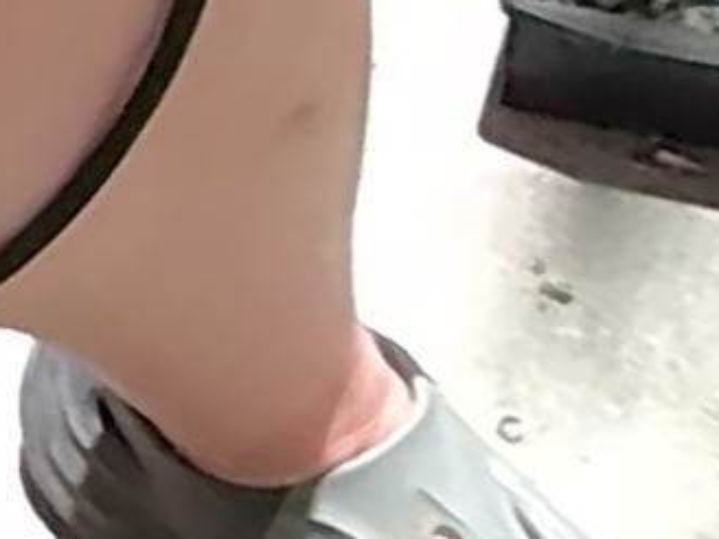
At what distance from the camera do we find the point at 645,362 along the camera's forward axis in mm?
659

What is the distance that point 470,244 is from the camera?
0.70 metres

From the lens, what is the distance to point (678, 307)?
672mm

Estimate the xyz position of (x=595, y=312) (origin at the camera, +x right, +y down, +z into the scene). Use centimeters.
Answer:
(9.5, 1.7, 67.0)

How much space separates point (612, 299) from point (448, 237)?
75 mm

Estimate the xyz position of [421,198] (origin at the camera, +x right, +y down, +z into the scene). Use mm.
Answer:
(27, -31, 715)

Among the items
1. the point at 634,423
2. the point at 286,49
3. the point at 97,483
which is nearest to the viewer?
the point at 286,49

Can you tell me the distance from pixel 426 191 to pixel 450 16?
155 millimetres

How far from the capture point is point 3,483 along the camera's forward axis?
24.26 inches

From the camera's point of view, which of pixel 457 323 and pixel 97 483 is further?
pixel 457 323

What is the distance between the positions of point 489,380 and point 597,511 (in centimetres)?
6.9

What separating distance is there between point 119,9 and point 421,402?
0.29 metres

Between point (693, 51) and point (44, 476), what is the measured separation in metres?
0.31

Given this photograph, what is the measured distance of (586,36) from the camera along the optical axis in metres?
0.68

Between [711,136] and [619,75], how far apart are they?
4.9 cm

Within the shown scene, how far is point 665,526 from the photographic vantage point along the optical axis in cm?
61.8

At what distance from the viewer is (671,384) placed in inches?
25.79

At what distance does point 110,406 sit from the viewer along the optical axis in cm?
56.3

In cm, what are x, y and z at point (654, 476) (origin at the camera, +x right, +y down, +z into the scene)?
(11.1, 7.8, 63.0)

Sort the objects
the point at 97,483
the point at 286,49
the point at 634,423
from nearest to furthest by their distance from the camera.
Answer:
the point at 286,49 → the point at 97,483 → the point at 634,423

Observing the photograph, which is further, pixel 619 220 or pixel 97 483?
pixel 619 220

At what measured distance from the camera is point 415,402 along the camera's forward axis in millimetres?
526
